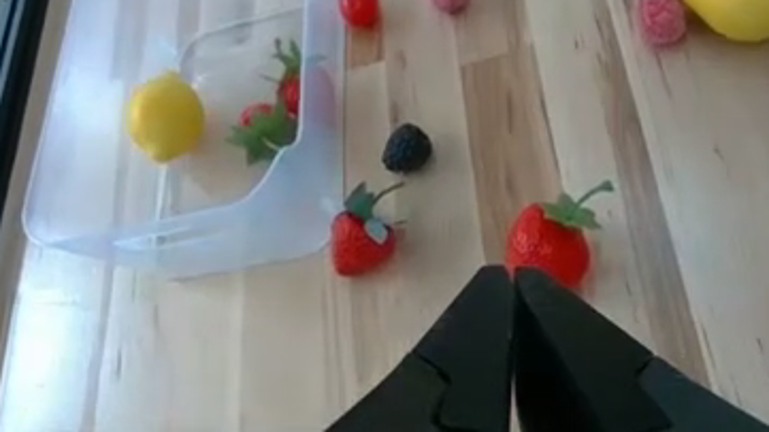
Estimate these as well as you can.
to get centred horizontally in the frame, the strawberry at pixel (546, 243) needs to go left.
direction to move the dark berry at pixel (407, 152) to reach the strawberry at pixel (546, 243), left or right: right
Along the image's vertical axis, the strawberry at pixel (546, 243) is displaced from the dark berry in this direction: down.
